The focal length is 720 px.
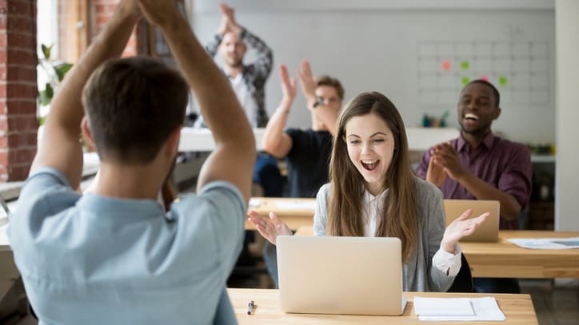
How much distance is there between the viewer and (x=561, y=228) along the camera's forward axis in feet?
14.9

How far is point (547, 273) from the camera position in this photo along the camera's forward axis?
287 centimetres

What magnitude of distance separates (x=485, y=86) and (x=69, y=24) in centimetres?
337

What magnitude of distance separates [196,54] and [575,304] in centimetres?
392

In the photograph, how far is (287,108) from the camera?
4504 millimetres

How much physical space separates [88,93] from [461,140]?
9.72 ft

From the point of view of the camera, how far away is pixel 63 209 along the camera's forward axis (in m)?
1.07

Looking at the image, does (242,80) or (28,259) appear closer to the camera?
(28,259)

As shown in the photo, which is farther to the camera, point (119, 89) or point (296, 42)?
point (296, 42)

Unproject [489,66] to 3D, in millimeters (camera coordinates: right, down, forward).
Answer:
(1948, -933, 6980)

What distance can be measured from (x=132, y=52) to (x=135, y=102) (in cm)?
521

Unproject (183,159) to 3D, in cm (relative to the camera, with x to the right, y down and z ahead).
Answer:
(-95, -3, 643)

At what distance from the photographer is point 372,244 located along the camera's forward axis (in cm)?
182

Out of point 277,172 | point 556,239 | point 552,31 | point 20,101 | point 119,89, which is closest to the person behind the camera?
point 119,89

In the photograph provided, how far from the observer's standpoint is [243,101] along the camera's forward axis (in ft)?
19.5

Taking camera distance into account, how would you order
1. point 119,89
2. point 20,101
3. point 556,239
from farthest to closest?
point 20,101
point 556,239
point 119,89

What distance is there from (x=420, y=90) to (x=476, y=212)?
14.0ft

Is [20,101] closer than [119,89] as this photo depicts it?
No

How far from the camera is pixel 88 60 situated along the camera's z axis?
3.85 feet

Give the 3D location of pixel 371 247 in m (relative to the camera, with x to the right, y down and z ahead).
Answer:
(0.21, 0.22, 1.82)

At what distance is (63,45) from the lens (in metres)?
5.50

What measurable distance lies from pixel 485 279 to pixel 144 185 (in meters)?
2.50

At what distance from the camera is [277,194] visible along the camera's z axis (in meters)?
5.76
